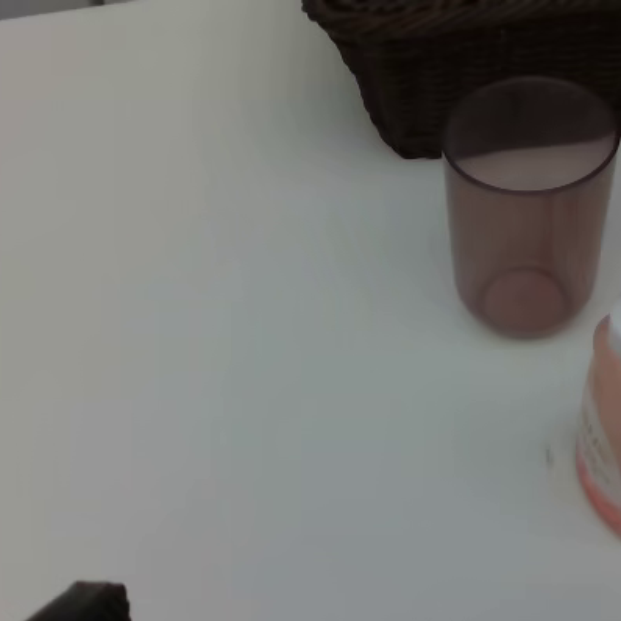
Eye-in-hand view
Measured end to end, the cup is approximately 11 centimeters.
The real width of the cup is roughly 7 centimeters.
